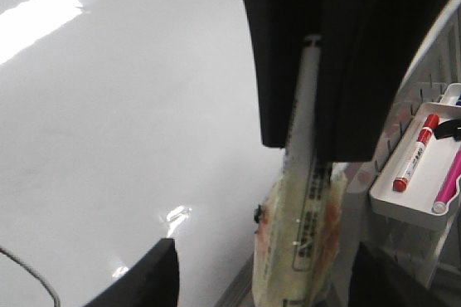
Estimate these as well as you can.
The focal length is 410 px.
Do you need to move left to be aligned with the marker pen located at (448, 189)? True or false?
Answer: false
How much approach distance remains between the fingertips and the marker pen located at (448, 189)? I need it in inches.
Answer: 12.1 in
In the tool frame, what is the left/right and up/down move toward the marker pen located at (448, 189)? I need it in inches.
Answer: 8.1 in right, 4.9 in down
